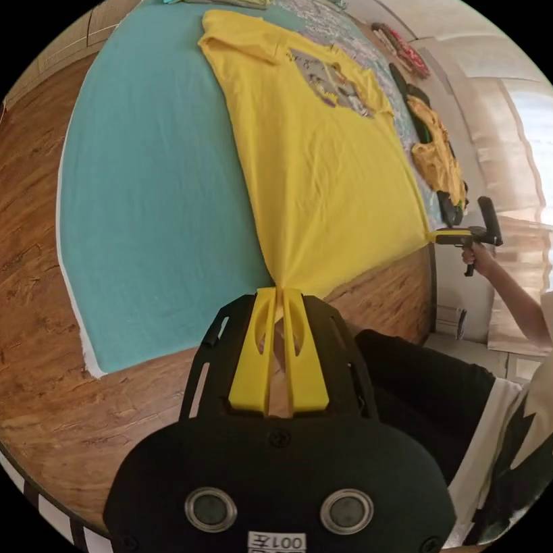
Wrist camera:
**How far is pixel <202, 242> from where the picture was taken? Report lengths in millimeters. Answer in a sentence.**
Pixel <202, 242> is at a depth of 158 mm.

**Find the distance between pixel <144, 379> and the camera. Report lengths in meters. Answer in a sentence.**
The camera sees pixel <144, 379> at a depth of 0.548 m.

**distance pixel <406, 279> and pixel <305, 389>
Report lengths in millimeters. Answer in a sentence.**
Measured in 3D, the distance from pixel <406, 279> to pixel <305, 389> is 1743 mm.

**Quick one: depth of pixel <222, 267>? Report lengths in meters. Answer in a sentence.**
The distance between the lens and pixel <222, 267> is 0.166 m.

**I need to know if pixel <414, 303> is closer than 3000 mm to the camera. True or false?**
true

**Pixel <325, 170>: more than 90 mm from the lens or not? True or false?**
true

